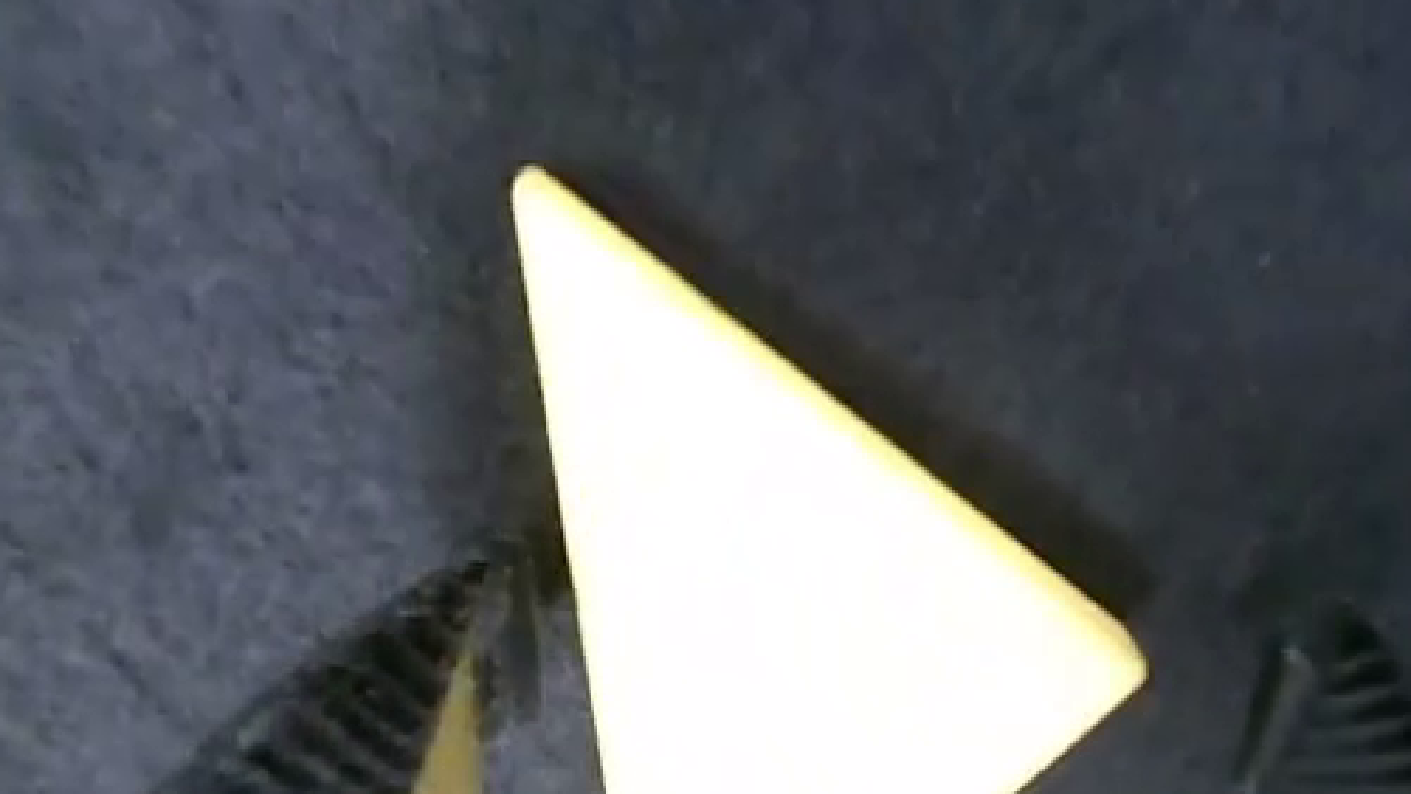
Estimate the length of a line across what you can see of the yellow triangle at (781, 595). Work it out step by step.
Real size ≈ 5.0 cm
Opposite edges: (579, 628), (1124, 541)
Apparent size = sqrt((1124 - 579)^2 + (628 - 541)^2) = 552 px
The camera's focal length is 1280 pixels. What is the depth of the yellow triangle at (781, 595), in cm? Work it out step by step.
Distance from the camera = focal length * real size / apparent size = 1280 * 5.0 / 552 = 11.6 cm
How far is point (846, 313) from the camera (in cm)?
10.9
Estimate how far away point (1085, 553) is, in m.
0.116
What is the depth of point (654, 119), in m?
0.103
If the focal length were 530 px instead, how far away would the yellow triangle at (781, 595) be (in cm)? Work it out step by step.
Distance from the camera = focal length * real size / apparent size = 530 * 5.0 / 552 = 4.8 cm
